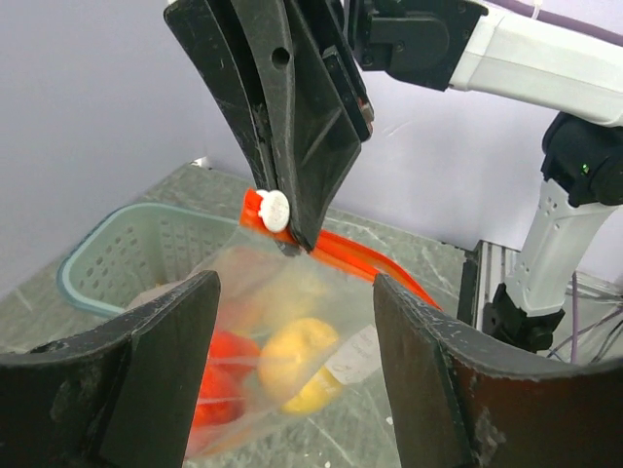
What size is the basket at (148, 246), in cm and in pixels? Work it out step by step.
Real size ≈ 20.6 cm
Opposite edges: (62, 293), (204, 214)
Size in pixels = √((204 - 62)² + (293 - 214)²) = 162 px
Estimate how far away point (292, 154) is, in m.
0.156
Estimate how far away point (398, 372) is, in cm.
11.4
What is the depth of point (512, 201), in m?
0.772
